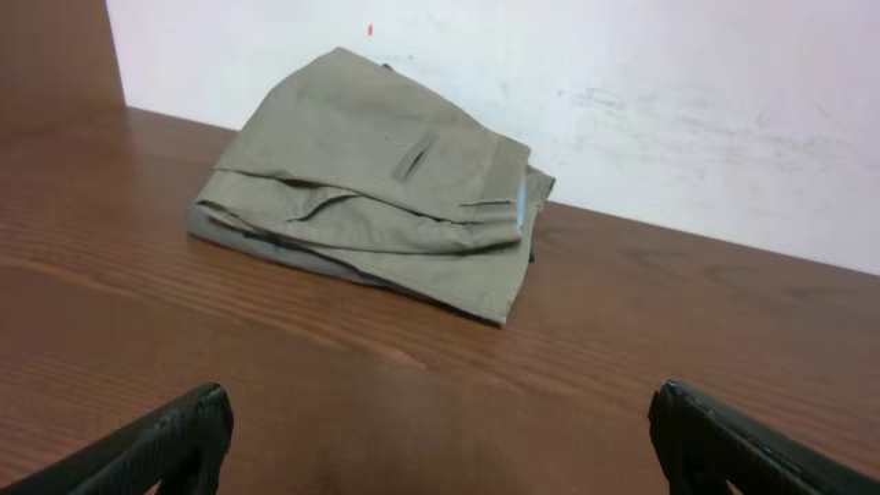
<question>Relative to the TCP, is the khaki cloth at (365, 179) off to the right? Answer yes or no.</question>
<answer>No</answer>
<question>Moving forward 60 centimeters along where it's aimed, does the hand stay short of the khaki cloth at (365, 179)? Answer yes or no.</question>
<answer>No</answer>
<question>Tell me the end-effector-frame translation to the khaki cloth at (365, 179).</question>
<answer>Left by 6.6 centimeters, down by 4.1 centimeters, forward by 29.2 centimeters</answer>
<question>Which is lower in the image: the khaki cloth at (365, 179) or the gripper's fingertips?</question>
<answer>The gripper's fingertips</answer>
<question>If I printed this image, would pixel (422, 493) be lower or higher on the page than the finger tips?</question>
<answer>Lower</answer>
